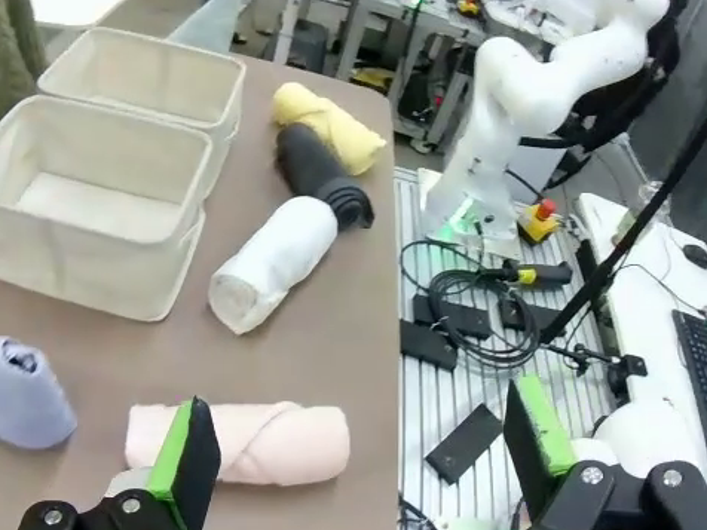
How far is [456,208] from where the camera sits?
1114 millimetres

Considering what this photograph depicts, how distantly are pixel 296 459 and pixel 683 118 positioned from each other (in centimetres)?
340.5

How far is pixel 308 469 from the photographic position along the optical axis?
0.50 meters

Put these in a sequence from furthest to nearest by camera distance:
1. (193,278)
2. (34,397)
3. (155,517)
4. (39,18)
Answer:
1. (39,18)
2. (193,278)
3. (34,397)
4. (155,517)

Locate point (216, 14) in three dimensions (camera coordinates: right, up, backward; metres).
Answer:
(-0.248, 0.466, -0.902)

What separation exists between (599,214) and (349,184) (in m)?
0.80

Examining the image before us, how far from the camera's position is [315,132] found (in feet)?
2.86

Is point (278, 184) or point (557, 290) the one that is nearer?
point (278, 184)

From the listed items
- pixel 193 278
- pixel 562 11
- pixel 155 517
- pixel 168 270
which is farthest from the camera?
pixel 562 11

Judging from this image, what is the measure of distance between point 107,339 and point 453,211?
760 mm

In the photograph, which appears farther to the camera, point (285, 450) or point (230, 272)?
point (230, 272)

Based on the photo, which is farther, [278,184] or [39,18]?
[39,18]

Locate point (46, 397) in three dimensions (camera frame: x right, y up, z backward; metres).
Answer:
(-0.250, -0.112, -0.385)

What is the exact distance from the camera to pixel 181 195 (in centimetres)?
73.5

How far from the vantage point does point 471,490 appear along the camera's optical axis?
74.6 centimetres

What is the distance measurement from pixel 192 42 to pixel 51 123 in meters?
0.37

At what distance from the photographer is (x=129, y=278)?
21.77 inches

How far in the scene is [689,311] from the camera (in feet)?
3.70

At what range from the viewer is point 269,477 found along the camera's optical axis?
1.593ft

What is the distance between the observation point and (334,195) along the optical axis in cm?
77.3

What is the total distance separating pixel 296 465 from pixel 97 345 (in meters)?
0.27

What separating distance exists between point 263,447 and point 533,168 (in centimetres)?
211.6

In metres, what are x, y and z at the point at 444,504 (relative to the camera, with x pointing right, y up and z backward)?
(0.137, -0.344, -0.722)
